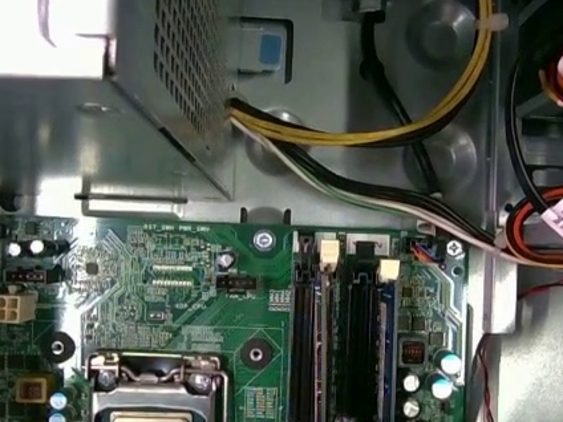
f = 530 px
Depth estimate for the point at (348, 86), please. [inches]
Looks like 9 in.

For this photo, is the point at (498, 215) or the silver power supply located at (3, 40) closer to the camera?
The silver power supply located at (3, 40), I think.

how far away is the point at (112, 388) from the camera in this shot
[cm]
Roughly 19 cm.

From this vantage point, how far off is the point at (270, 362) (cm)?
Approximately 20 cm.

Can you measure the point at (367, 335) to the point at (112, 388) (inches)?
About 4 in apart.

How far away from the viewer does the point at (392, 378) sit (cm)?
Roughly 18 cm from the viewpoint.

